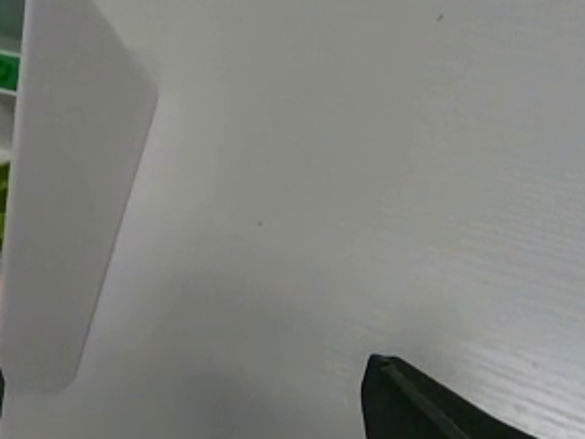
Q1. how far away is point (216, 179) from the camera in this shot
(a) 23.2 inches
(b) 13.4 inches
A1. (b) 13.4 inches

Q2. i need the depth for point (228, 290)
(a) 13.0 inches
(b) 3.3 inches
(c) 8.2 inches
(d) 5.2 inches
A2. (a) 13.0 inches

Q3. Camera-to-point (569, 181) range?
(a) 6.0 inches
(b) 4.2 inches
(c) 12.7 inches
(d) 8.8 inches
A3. (c) 12.7 inches

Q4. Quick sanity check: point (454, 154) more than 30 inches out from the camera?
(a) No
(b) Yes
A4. (a) No

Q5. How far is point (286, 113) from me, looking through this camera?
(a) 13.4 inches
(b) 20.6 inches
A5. (a) 13.4 inches

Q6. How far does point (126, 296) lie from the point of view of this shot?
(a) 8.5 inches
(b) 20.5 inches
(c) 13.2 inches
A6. (c) 13.2 inches

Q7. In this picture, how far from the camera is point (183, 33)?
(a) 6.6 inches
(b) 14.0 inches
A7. (b) 14.0 inches

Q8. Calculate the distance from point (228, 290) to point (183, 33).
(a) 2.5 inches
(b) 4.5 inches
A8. (b) 4.5 inches

